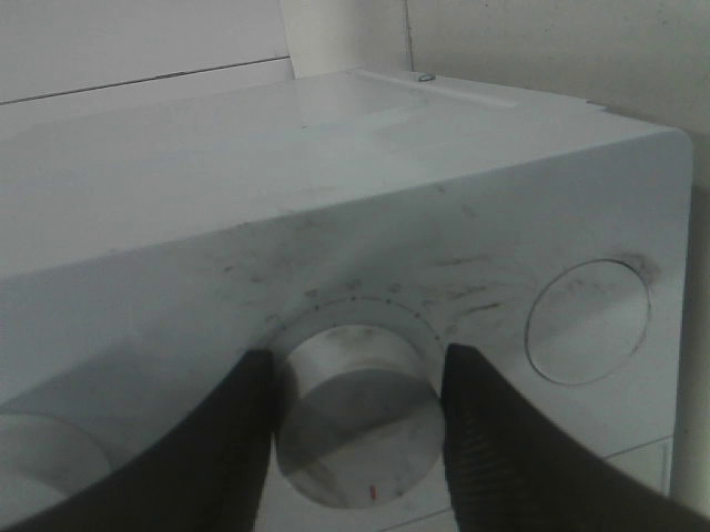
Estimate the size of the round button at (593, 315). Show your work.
Actual size ≈ 3.5 cm
Opposite edges: (538, 371), (636, 273)
Apparent size = √((636 - 538)² + (371 - 273)²) = 139 px
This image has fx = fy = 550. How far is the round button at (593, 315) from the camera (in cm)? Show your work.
Distance from the camera = focal length × actual size / apparent size = 550 × 3.5 / 139 = 13.8 cm
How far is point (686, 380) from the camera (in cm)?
17.8
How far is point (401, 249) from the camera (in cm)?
12.2
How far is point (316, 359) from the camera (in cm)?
11.5
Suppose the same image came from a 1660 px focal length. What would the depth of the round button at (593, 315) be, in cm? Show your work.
Distance from the camera = focal length × actual size / apparent size = 1660 × 3.5 / 139 = 41.8 cm
